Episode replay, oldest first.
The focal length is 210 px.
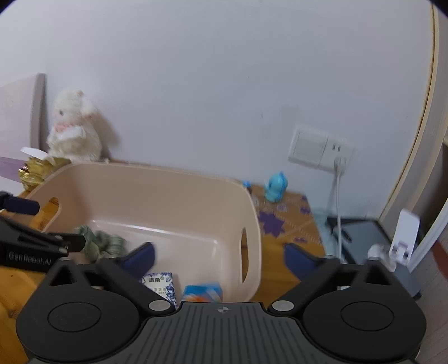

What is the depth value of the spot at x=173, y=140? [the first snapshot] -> 522 millimeters
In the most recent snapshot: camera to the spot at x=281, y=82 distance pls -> 418 millimeters
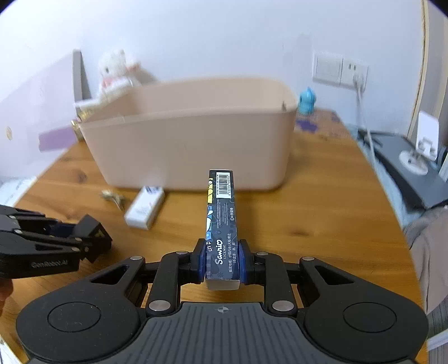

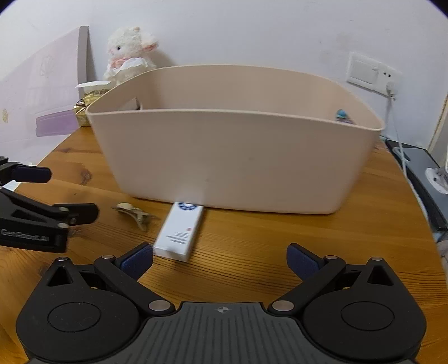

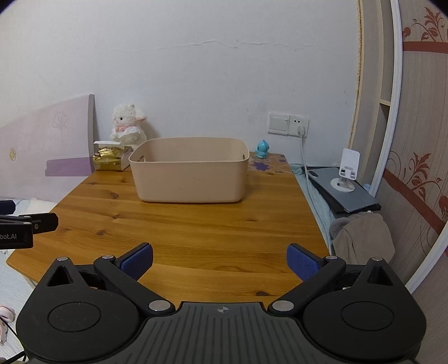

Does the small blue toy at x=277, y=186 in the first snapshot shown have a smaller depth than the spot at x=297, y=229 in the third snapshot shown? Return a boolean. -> false
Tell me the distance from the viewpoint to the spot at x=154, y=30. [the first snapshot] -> 362 millimeters
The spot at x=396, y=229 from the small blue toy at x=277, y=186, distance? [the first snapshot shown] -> 312 millimeters
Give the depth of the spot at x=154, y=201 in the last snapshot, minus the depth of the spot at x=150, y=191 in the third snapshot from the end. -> 246 millimeters
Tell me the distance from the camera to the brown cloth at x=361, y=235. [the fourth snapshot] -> 538 millimeters
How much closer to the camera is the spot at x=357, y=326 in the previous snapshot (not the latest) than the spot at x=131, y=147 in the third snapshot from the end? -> 188 millimeters
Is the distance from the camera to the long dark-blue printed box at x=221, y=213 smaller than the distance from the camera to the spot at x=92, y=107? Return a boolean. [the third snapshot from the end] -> true
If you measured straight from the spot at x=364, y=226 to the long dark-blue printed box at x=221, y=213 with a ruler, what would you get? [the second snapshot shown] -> 199 millimeters
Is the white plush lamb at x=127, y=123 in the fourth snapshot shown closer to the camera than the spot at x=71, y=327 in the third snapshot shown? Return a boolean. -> false
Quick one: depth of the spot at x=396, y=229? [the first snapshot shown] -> 351 millimeters
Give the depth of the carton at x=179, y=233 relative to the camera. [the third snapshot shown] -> 192 millimeters
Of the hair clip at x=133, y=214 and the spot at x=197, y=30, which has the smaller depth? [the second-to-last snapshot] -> the hair clip at x=133, y=214
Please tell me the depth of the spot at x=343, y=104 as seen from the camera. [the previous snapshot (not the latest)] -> 233 millimeters
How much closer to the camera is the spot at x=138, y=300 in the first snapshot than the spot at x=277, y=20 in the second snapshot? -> 346 millimeters
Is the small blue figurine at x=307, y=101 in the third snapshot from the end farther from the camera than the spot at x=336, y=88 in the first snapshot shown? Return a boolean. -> true
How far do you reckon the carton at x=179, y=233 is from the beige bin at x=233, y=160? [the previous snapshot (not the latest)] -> 84 millimeters
